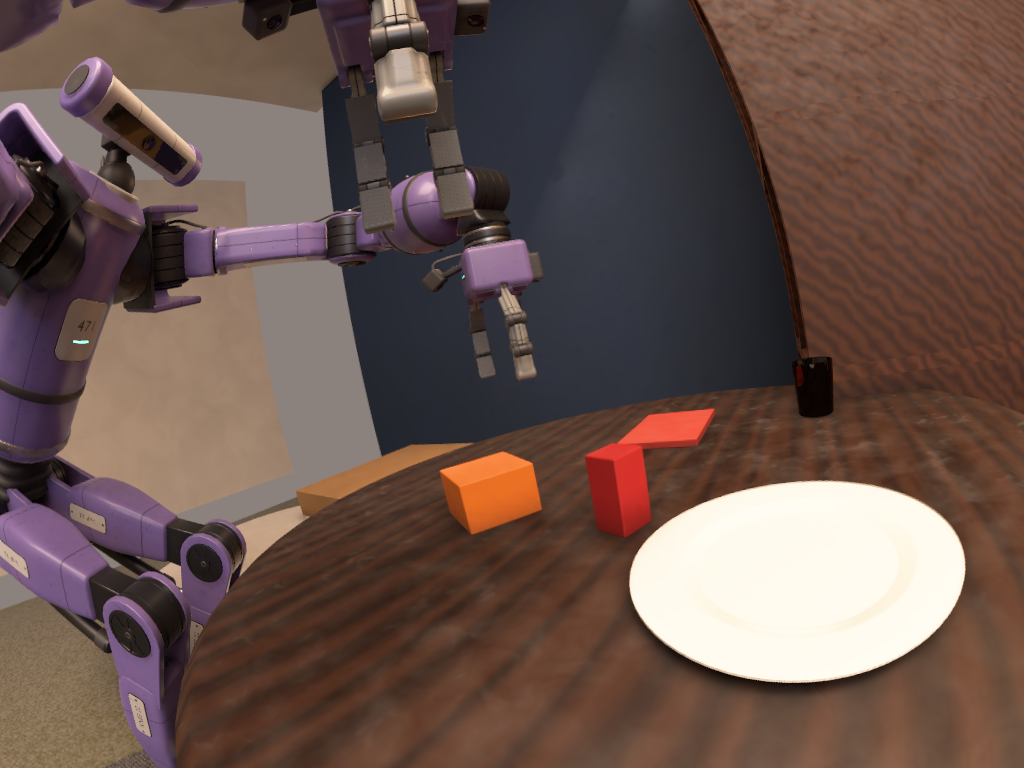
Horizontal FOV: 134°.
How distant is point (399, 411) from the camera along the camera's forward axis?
2.337 meters

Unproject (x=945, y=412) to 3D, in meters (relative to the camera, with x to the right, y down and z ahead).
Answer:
(0.602, 0.040, 0.393)

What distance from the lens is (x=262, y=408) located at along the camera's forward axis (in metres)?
3.215

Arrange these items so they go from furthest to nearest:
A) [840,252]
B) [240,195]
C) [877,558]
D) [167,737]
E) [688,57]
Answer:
[240,195]
[688,57]
[840,252]
[167,737]
[877,558]

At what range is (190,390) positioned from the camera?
2.712m

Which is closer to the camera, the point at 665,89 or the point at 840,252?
the point at 840,252

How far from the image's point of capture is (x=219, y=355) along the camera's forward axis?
293.9cm

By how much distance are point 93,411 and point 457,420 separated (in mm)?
2656

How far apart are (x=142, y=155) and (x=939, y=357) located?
1314 millimetres

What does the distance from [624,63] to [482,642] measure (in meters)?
1.775

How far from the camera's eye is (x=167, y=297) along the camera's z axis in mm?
656

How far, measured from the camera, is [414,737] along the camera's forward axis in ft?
0.599

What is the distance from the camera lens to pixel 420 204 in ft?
1.842

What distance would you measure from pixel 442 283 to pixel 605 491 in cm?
33.5

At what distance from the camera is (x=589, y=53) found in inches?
53.24

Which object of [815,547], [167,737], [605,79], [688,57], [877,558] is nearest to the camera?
[877,558]

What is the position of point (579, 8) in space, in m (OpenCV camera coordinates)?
(0.277, -1.540, 1.312)

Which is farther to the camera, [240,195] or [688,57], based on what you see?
[240,195]

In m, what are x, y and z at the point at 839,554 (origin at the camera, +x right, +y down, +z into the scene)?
(0.239, 0.124, 0.239)

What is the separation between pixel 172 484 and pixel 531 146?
10.612ft

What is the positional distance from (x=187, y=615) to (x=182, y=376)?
3110 mm

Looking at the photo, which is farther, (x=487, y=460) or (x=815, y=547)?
(x=487, y=460)

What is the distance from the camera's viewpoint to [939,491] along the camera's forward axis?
252 millimetres
